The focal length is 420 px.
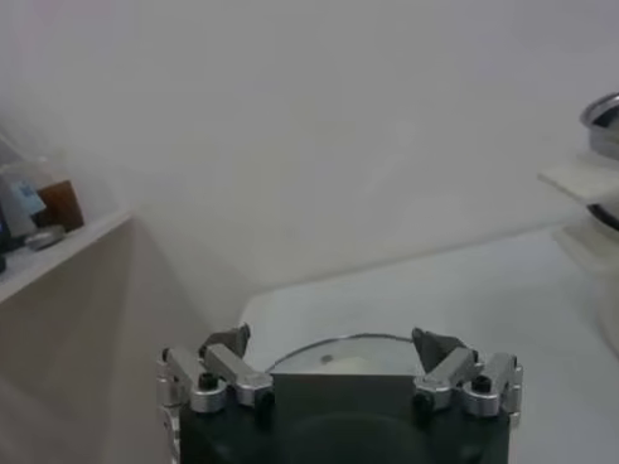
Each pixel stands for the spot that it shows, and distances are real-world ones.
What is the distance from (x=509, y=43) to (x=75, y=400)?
1.087 metres

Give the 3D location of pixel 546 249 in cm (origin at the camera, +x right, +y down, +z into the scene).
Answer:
(33.4, 2.4, 57.3)

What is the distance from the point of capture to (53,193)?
60.6cm

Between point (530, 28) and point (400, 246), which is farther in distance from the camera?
point (400, 246)

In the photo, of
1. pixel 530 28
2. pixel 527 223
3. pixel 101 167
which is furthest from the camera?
pixel 101 167

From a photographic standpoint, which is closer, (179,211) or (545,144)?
(545,144)

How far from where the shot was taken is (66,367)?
898 millimetres

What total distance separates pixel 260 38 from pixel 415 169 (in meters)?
0.301

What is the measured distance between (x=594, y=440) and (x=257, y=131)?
1.823 ft

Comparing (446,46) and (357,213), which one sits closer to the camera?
(446,46)

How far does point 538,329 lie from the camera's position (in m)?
0.436

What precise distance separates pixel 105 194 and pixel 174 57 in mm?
273

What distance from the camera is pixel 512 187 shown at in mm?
625

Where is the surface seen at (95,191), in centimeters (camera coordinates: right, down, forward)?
(-37.8, -7.2, 73.5)

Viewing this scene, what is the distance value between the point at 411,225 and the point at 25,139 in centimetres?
67.4

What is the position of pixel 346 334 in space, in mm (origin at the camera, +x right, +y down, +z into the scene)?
(47, 132, 531)

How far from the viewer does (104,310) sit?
82.9 cm

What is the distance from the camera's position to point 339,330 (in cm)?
54.6

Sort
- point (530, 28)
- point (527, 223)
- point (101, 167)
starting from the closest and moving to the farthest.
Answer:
point (530, 28) < point (527, 223) < point (101, 167)

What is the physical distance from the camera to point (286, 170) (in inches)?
26.34

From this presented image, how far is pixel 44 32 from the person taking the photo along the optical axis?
0.648 meters

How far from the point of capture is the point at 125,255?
2.537ft

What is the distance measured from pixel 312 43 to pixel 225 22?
13.1cm
